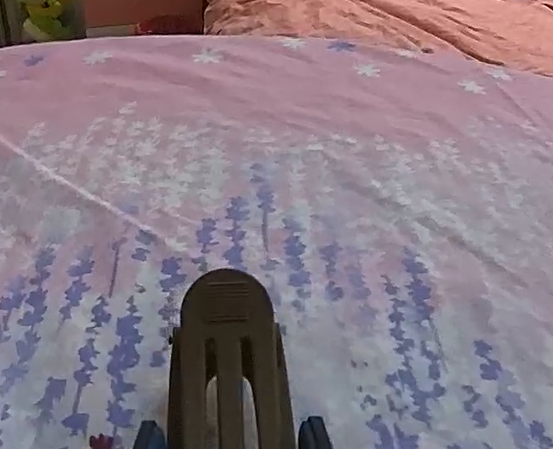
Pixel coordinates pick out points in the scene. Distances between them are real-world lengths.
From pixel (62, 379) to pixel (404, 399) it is 105 mm.
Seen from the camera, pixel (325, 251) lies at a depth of 202 mm.
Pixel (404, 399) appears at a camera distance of 153 mm.
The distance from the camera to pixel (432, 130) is 291 mm.
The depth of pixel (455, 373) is 162 mm.
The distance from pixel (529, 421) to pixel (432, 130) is 183 mm.
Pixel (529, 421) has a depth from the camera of 150 mm.
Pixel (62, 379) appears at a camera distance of 146 mm.
